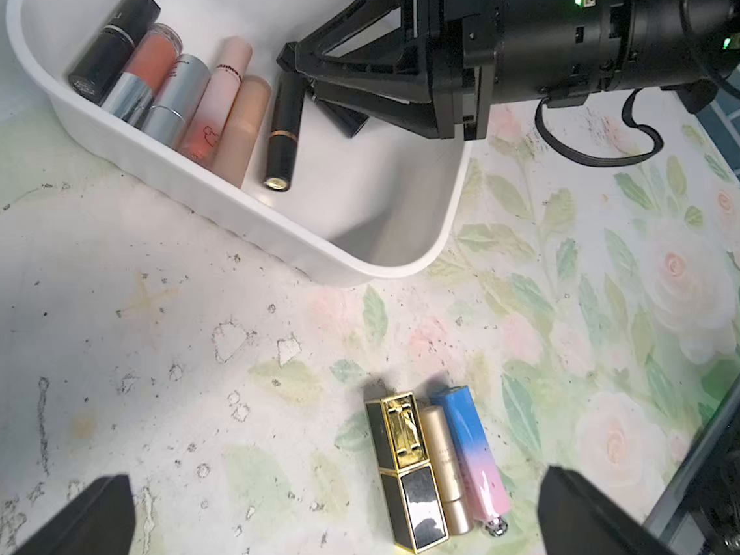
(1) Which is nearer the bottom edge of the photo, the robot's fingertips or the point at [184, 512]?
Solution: the point at [184, 512]
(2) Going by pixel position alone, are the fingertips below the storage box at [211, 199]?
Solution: yes
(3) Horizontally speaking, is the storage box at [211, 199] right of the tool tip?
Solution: no
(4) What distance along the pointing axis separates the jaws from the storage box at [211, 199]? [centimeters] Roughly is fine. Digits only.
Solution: 15
